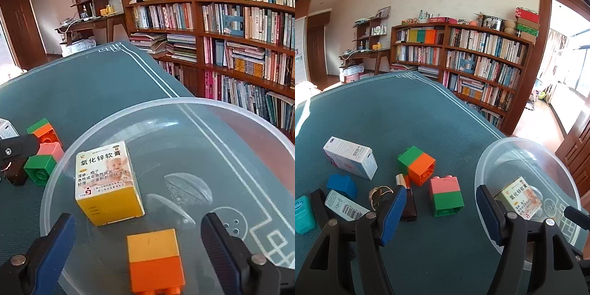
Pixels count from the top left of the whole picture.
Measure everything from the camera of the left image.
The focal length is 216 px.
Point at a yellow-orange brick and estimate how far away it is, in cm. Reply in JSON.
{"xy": [154, 264], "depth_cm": 11.7}
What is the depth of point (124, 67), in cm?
42.4
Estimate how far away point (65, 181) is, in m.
0.188
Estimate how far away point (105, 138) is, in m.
0.225
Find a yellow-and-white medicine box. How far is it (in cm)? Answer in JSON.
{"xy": [107, 184], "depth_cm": 15.2}
